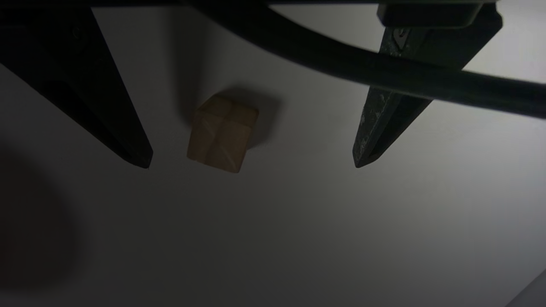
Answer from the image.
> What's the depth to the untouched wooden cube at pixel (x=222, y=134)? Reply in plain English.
Looking through the camera, the untouched wooden cube at pixel (x=222, y=134) is about 120 mm away.
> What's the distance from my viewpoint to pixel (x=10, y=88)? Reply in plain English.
As far as I can tell, pixel (x=10, y=88) is 146 mm from the camera.
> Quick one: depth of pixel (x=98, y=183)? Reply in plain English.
From the lens, pixel (x=98, y=183) is about 170 mm away.
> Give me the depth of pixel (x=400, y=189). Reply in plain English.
The estimated depth of pixel (x=400, y=189) from the camera is 160 mm.
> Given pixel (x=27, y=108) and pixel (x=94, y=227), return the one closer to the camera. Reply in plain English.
Between pixel (x=27, y=108) and pixel (x=94, y=227), the one that comes first in depth is pixel (x=27, y=108).
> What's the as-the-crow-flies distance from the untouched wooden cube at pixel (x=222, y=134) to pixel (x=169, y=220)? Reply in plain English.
The distance separating the untouched wooden cube at pixel (x=222, y=134) and pixel (x=169, y=220) is roughly 92 mm.
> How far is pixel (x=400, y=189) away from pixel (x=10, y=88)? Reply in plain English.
Pixel (x=10, y=88) lies at a distance from pixel (x=400, y=189) of about 223 mm.
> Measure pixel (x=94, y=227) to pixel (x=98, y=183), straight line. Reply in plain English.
The Euclidean distance from pixel (x=94, y=227) to pixel (x=98, y=183) measures 38 mm.
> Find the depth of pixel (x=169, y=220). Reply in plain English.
Relative to the camera, pixel (x=169, y=220) sits at a depth of 180 mm.
